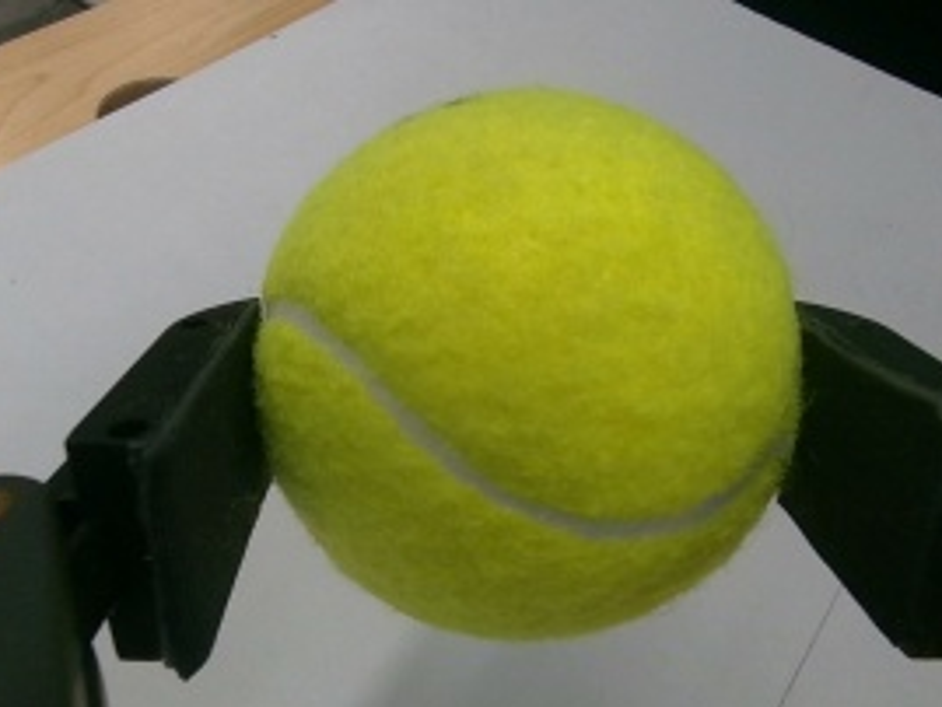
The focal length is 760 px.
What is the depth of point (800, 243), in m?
0.29
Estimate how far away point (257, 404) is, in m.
0.10
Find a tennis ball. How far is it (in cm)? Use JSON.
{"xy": [530, 358], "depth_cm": 7.9}
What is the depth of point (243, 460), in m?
0.10
